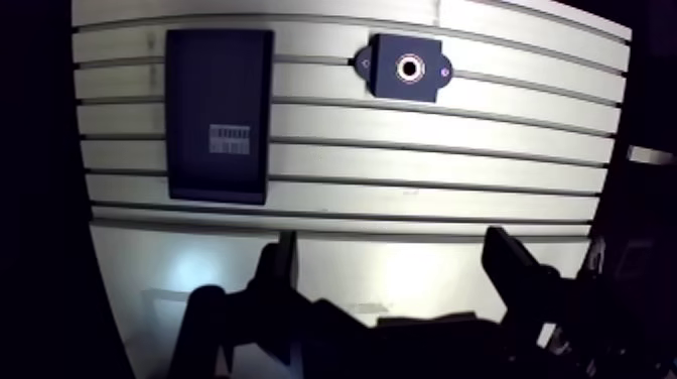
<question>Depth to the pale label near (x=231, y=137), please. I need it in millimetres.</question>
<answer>Roughly 461 mm.</answer>
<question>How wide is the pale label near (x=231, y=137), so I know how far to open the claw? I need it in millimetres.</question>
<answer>Roughly 35 mm.</answer>
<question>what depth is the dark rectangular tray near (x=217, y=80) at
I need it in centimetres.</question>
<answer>Looks like 43.3 cm.</answer>
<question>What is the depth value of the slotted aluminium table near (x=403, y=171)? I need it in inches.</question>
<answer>19.4 in.</answer>
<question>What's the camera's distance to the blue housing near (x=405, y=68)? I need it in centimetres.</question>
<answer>42.7 cm from the camera.</answer>
